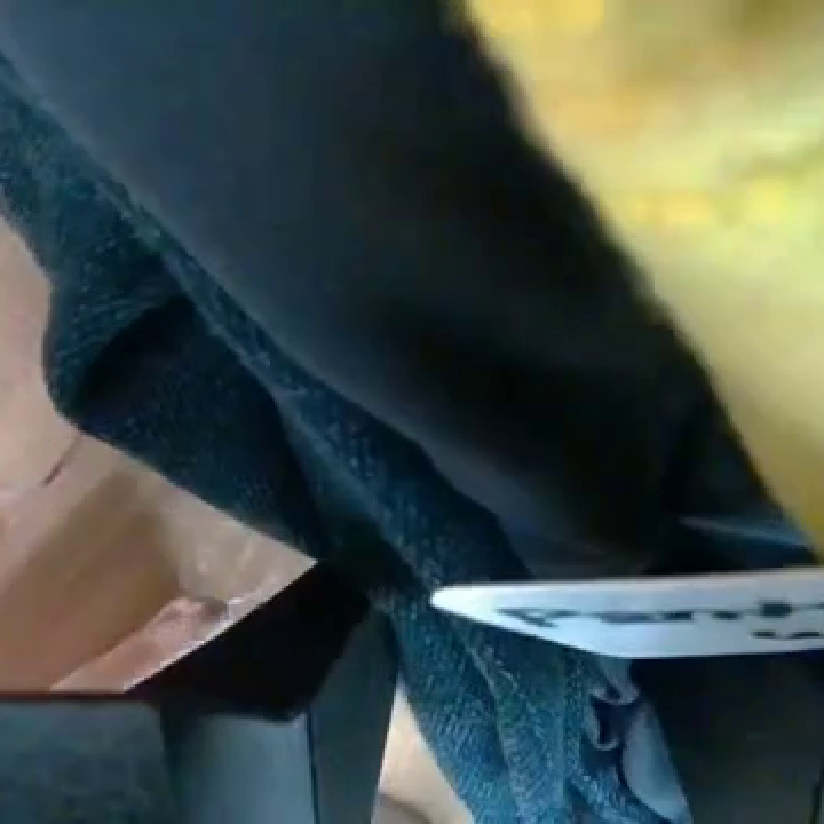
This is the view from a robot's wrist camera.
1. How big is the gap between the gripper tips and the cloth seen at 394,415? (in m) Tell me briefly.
The cloth seen at 394,415 is located 0.040 m from the end effector's fingertips.
